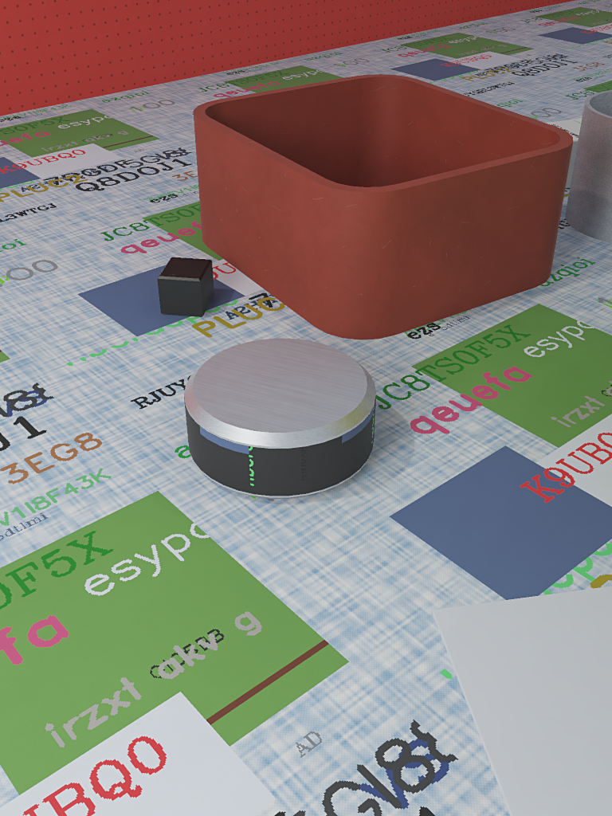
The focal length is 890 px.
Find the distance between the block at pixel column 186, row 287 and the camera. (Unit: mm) 503
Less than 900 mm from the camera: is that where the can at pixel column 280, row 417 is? yes
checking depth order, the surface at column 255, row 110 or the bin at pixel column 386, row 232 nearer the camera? bin at pixel column 386, row 232
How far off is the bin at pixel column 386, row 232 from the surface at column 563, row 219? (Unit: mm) 231
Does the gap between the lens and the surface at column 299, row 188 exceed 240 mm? yes
